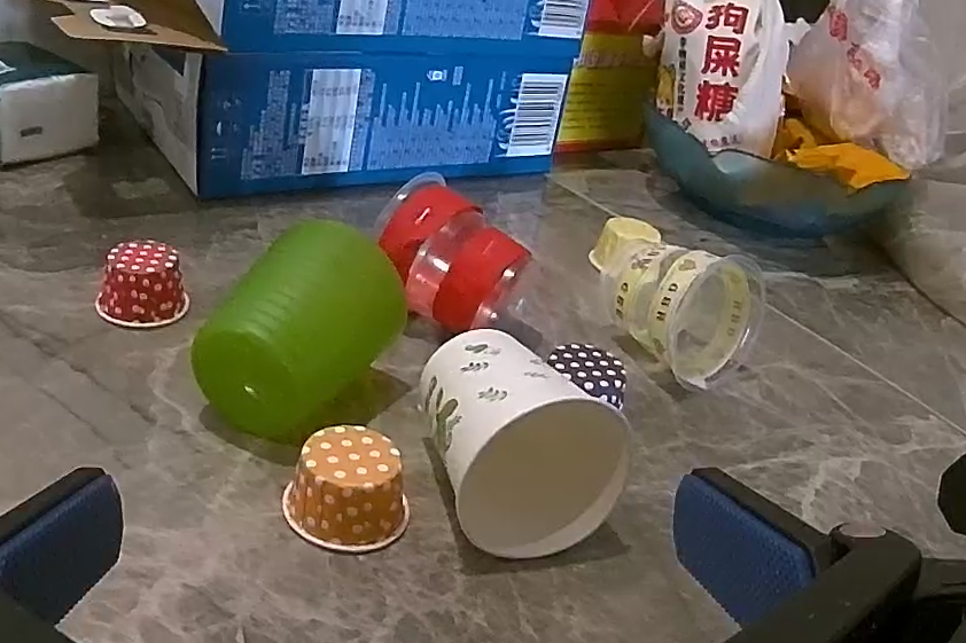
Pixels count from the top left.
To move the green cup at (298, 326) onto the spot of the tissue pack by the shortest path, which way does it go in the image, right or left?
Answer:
Left
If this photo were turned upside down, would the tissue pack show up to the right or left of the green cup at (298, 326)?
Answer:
Right
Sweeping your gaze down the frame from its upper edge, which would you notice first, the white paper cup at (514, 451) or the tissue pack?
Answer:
The tissue pack
